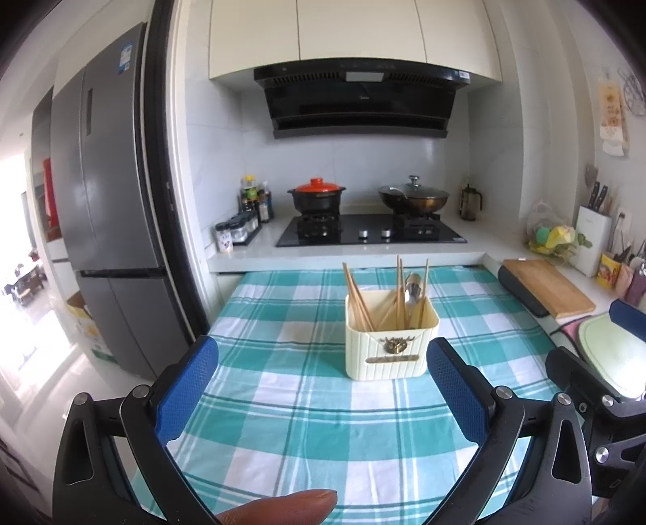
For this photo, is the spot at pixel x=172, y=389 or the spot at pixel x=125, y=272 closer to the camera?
The spot at pixel x=172, y=389.

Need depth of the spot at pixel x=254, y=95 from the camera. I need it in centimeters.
108.0 cm.

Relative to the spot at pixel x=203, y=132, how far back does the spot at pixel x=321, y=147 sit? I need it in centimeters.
41.9 cm.

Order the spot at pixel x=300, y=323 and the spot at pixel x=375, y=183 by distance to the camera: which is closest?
The spot at pixel x=300, y=323.

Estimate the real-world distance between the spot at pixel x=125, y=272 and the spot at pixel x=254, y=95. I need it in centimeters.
110.0 cm.

